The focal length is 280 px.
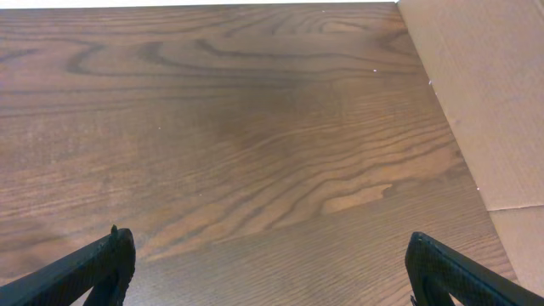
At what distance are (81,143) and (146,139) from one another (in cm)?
7.3

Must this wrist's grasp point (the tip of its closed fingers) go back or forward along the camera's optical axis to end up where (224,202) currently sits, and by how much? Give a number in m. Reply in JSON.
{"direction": "forward", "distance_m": 0.252}

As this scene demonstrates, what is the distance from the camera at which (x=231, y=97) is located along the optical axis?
39.3 cm

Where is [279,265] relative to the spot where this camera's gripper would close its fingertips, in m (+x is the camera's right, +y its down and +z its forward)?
(0.012, 0.105, 0.244)

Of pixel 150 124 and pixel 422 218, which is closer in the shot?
pixel 150 124

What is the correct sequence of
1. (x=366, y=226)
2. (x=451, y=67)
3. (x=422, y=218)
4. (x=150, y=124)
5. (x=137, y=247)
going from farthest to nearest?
(x=451, y=67), (x=422, y=218), (x=366, y=226), (x=150, y=124), (x=137, y=247)

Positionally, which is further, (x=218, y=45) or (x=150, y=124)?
(x=218, y=45)

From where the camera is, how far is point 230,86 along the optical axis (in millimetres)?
398

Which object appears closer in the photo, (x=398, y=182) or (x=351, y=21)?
(x=398, y=182)

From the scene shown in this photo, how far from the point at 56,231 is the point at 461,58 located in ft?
2.01

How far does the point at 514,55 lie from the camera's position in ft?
1.25

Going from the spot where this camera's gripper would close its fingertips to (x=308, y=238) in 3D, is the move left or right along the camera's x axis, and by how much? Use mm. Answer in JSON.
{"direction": "right", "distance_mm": 50}

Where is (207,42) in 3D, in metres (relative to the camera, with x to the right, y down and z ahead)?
(-0.092, -0.163, 0.410)

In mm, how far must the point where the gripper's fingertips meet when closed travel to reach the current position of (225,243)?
255

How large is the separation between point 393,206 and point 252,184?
214mm

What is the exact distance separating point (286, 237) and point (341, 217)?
0.08m

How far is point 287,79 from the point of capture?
1.394ft

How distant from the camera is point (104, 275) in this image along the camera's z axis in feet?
0.26

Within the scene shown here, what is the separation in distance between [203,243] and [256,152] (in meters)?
0.13

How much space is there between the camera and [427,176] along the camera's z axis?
43.7 cm

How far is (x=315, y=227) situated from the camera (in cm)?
36.5

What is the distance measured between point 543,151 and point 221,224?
441 mm

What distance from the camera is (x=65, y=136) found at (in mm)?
325

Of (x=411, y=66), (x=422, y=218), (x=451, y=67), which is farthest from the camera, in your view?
(x=411, y=66)

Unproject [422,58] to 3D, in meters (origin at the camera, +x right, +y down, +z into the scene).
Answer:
(0.285, -0.175, 0.512)

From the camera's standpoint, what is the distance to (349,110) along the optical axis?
0.44m

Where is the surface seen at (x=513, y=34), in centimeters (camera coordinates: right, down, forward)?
(33.9, -16.3, 37.9)
